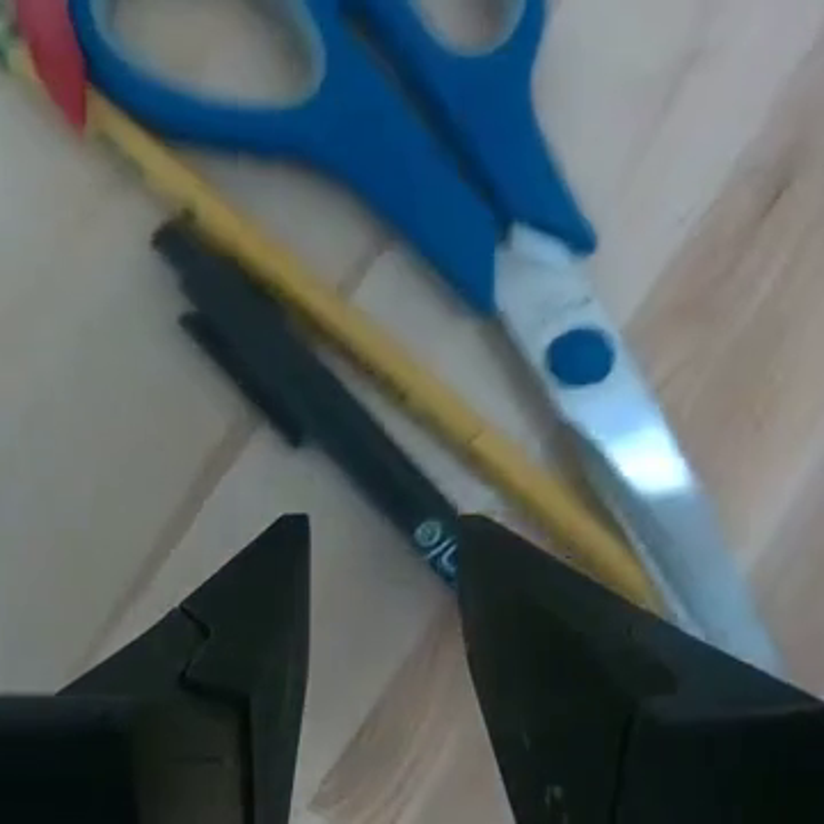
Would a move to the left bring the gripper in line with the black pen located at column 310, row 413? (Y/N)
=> Y.
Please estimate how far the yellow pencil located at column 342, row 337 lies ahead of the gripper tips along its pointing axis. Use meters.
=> 0.027 m.
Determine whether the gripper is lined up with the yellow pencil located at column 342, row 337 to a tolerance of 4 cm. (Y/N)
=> Y.
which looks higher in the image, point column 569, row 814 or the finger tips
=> The finger tips.
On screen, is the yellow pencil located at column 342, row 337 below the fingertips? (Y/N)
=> N.
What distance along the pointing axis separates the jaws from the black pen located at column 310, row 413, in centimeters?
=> 2.1 cm.
